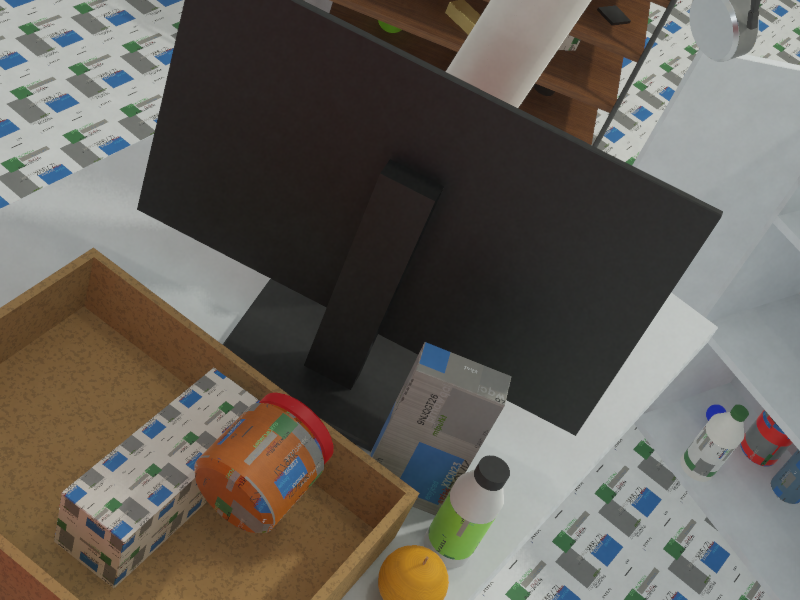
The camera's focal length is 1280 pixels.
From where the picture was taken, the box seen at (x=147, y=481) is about 1090 mm away.
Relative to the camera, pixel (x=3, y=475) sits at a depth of 1135 mm.
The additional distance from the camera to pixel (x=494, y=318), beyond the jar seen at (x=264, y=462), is 166 mm.
